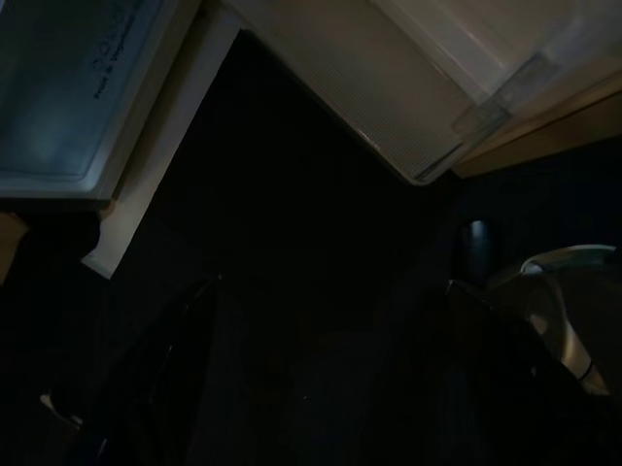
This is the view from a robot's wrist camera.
Point column 321, row 411 has a depth from the camera of 0.77 metres.
The z-distance from the camera to point column 387, row 242 is 0.72 metres.
The distance between the lens and point column 98, row 157 is 0.70 metres.
The Euclidean distance from point column 176, row 53 to point column 98, row 157 measures 0.23 metres.
In camera coordinates, point column 196, row 138 has a depth of 0.76 metres.
From where the picture was taken, point column 163, row 120 is about 0.76 metres away.
Along the camera's viewing axis, point column 176, row 53 is 0.71 metres out.
